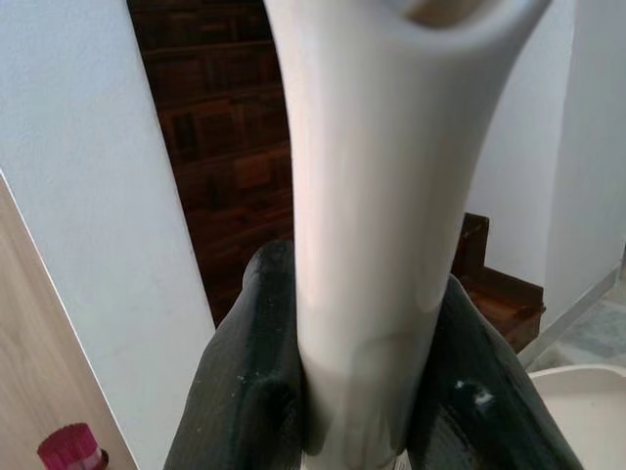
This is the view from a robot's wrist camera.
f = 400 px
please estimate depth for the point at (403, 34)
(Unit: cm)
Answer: The depth is 5.3 cm.
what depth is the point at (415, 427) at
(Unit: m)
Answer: Around 0.065 m.
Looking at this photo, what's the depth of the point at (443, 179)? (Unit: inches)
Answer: Somewhere near 2.4 in.
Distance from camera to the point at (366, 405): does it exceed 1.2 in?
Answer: yes
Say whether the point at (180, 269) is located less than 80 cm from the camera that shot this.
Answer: yes
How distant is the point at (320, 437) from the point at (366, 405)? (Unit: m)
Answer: About 0.012 m, straight-line.
